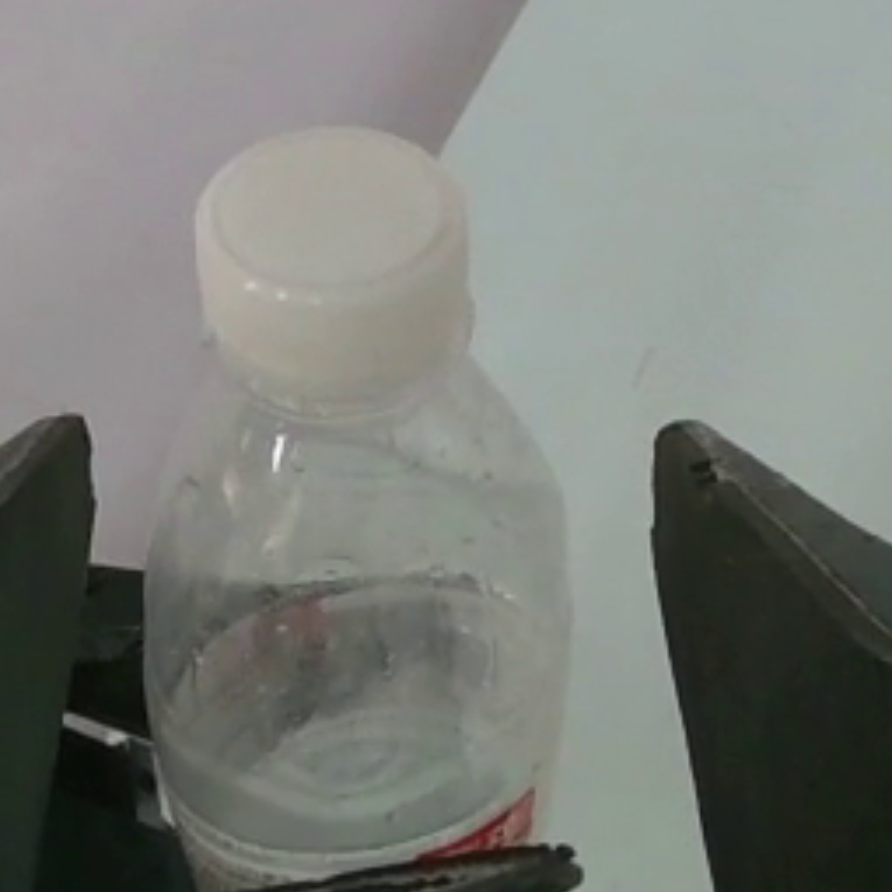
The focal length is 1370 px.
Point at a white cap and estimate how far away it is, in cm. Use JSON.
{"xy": [330, 229], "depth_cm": 16.3}
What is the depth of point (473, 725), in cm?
21.0
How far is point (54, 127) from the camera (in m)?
0.804
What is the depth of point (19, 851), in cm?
11.9
